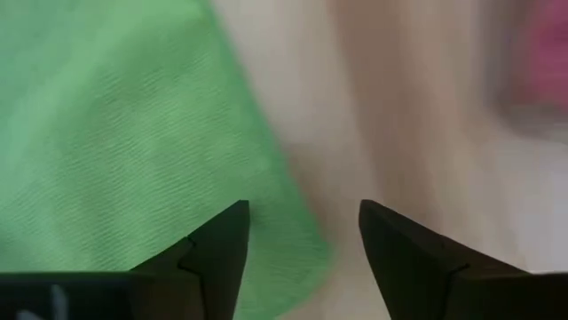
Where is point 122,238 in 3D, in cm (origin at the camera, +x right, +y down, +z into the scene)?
(-7.1, 3.5, 12.9)

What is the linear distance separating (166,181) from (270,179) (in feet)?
0.153

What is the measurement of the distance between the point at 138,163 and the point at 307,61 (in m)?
0.090

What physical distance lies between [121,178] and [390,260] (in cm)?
11.6

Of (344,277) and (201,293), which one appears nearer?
(201,293)

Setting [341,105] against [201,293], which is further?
[341,105]

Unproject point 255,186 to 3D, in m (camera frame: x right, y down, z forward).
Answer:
(-0.012, 0.011, 0.129)

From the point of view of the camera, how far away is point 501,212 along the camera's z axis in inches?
5.00

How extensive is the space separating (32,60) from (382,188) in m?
0.176

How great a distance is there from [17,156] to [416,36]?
0.630 ft

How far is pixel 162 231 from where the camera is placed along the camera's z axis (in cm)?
12.9

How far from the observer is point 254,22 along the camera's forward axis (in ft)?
0.442

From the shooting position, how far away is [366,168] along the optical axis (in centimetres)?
12.9

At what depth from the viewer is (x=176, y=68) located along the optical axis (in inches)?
5.19

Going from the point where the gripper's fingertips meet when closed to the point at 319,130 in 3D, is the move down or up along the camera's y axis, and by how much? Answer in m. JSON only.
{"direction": "up", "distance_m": 0.033}

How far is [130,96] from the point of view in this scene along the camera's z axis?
13.1 cm

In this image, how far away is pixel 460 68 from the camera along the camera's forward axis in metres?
0.129

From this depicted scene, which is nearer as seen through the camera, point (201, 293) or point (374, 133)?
point (201, 293)

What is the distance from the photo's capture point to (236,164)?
0.129 meters

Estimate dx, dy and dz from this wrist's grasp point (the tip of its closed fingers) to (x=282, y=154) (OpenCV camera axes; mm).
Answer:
(-10, -22, 22)

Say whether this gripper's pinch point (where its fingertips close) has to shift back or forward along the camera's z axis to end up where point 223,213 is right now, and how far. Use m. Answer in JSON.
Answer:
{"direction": "back", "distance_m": 0.018}

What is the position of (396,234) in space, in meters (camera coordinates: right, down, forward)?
(0.032, 0.020, 0.081)

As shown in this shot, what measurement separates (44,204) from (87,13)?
0.300ft

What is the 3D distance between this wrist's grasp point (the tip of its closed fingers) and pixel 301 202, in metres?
0.020

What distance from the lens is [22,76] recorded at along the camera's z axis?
0.449 ft
